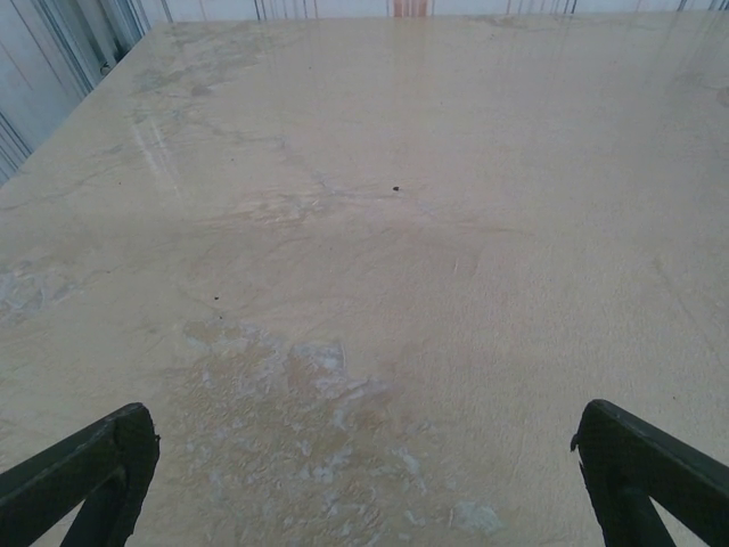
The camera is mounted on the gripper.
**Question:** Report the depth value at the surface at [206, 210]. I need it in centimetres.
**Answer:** 24.7

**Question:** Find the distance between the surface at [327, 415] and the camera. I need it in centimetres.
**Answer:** 16.7

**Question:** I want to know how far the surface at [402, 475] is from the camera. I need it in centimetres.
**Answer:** 15.2

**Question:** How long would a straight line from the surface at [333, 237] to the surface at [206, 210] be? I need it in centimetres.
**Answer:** 7.6

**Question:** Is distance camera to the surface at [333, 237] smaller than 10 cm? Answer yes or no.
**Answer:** No.

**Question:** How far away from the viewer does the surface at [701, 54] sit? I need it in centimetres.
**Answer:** 32.5

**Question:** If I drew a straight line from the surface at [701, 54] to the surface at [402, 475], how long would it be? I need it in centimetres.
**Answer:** 37.3

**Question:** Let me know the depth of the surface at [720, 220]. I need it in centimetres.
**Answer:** 21.9

